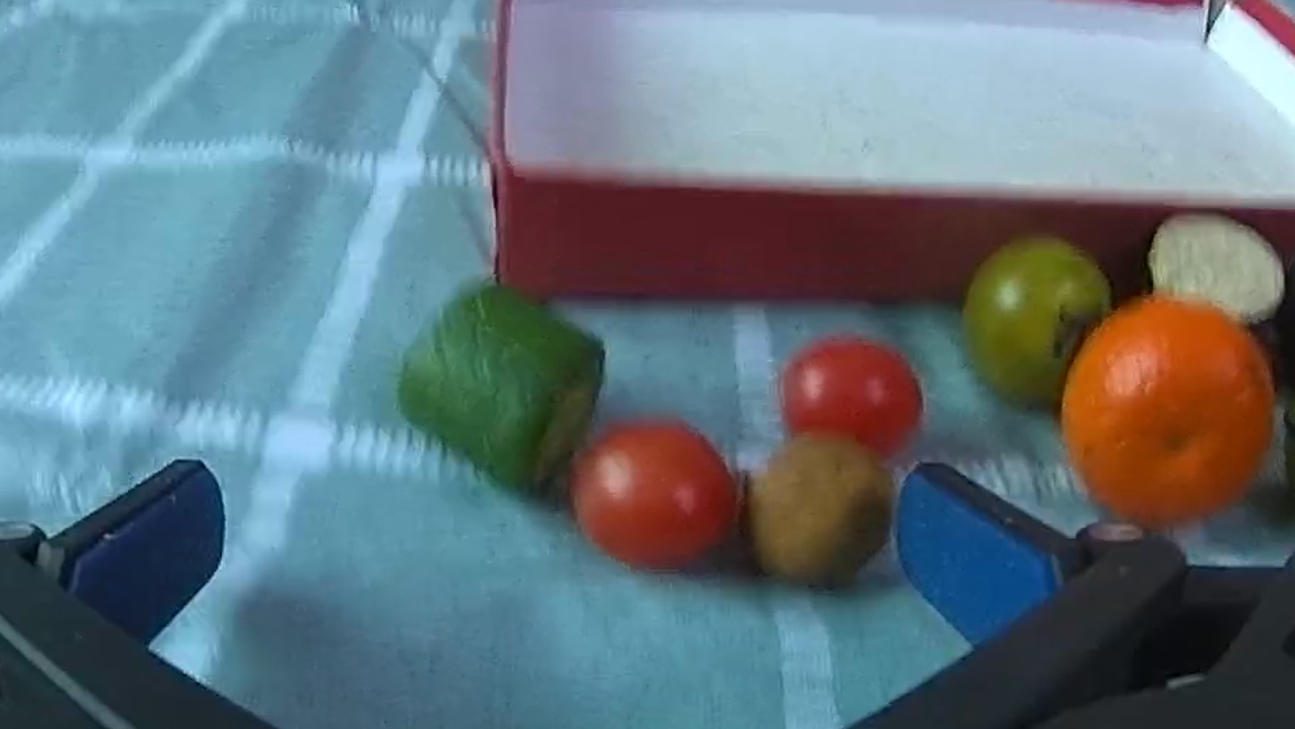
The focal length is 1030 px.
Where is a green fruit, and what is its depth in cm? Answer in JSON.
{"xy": [1039, 296], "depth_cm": 19.3}
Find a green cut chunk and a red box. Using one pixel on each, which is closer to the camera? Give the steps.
Green cut chunk: pixel (503, 378), depth ≈ 17.3 cm
Red box: pixel (717, 109), depth ≈ 31.0 cm
Comparison: 17.3 < 31.0
Closer to the camera: green cut chunk
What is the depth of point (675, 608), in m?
0.157
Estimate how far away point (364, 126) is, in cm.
29.9
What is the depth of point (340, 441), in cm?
19.0
